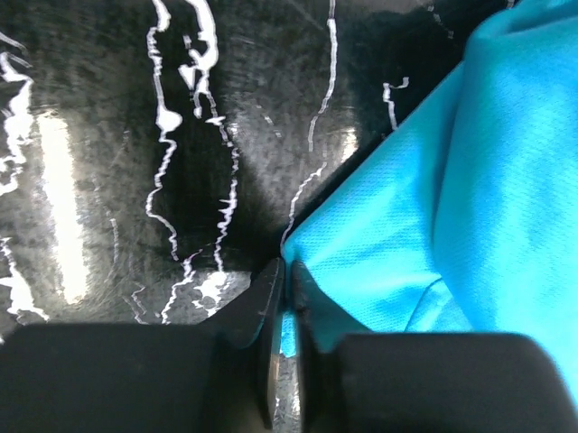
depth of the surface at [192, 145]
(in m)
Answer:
0.117 m
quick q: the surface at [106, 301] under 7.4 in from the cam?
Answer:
Yes
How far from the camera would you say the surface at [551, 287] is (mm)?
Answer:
119 mm
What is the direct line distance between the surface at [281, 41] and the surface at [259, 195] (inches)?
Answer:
2.1 in
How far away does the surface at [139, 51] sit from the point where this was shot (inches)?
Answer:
3.9 in
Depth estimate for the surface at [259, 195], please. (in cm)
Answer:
13.3 cm
